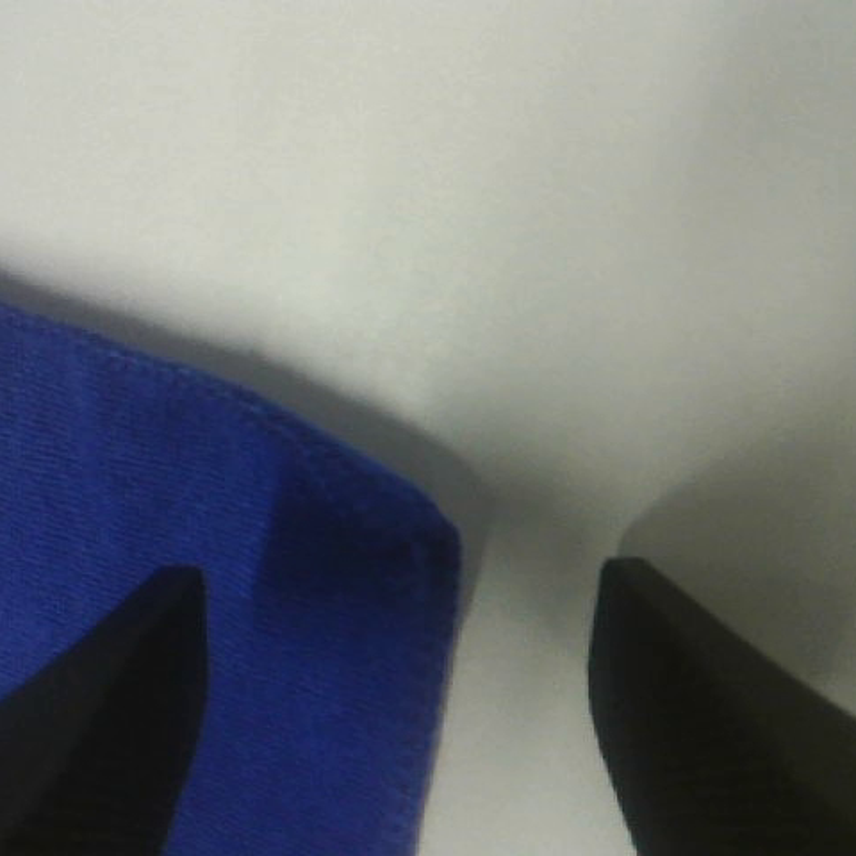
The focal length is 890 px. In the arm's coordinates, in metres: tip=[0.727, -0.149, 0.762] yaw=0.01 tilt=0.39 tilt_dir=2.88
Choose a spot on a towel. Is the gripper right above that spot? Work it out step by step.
Towel: at (95, 518)
Spot straight below the gripper: (428, 586)
Gap right in the image ≈ -0.057 m
Gap up in the image ≈ 0.004 m
Image right, in the arm's axes = (cos(yaw), sin(yaw)) = (cos(0.01), sin(0.01)) = (1.000, 0.010)
Image up, in the arm's axes = (-sin(yaw), cos(yaw)) = (-0.010, 1.000)
Move = gap right × image right + gap up × image up = -0.057 × (1.000, 0.010) + 0.004 × (-0.010, 1.000) = (-0.057, 0.003) m
Target = tip + move = (0.727, -0.149) + (-0.057, 0.003) = (0.670, -0.146) m
Distance to move = √((-0.057)² + 0.003²) = 0.057 m
Lined up (within 0.02 m)? 0.057 ≥ 0.02, so no
